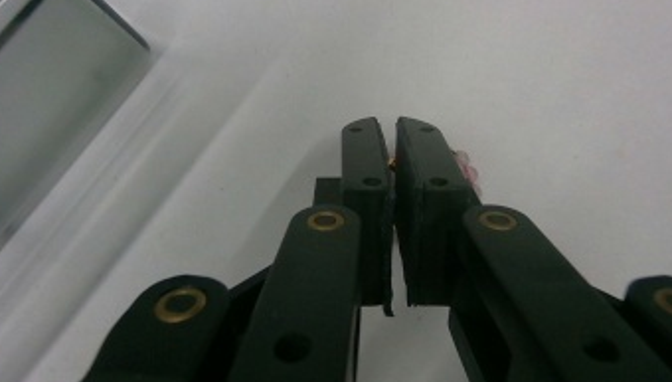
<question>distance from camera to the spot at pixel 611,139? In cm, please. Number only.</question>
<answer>11</answer>
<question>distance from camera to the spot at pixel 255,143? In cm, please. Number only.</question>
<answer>11</answer>
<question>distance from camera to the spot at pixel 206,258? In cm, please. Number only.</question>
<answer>11</answer>
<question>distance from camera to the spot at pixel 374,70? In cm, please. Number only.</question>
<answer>12</answer>
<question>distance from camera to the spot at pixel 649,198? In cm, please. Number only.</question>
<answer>11</answer>
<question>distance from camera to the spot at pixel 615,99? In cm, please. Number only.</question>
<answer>11</answer>
